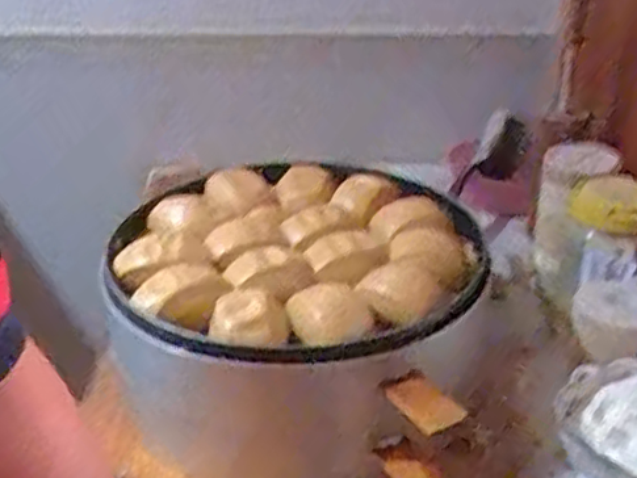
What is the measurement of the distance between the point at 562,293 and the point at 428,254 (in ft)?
0.796

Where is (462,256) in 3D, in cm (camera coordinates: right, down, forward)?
(17.7, 2.2, 99.3)

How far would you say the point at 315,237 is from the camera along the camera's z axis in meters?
1.016

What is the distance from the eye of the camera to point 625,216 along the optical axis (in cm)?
103.8

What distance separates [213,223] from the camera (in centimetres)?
110.1

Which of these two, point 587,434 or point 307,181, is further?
point 307,181

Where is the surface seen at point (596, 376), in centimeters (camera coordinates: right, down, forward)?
(31.8, 15.7, 91.8)

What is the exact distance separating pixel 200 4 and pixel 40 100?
0.410 metres

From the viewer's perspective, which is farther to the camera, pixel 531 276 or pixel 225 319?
pixel 531 276

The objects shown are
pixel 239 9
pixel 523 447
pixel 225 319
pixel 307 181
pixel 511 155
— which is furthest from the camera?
pixel 511 155

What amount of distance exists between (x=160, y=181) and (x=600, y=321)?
854 mm

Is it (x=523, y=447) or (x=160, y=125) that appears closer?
(x=523, y=447)

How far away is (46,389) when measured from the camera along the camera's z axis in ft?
1.529

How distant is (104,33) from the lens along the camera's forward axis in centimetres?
151.8

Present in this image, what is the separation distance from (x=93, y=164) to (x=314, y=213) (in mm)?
694

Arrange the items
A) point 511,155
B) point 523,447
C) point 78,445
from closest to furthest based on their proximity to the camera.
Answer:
1. point 78,445
2. point 523,447
3. point 511,155

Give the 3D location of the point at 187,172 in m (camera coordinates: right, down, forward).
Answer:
(-0.241, -0.122, 1.506)

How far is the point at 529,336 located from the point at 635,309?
172 mm

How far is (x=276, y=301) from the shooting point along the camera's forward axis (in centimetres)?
87.5

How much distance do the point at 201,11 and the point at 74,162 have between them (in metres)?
0.409

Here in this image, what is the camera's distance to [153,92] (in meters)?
1.536

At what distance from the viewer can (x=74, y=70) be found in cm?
157.9

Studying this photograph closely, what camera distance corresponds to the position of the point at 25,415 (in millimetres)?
465
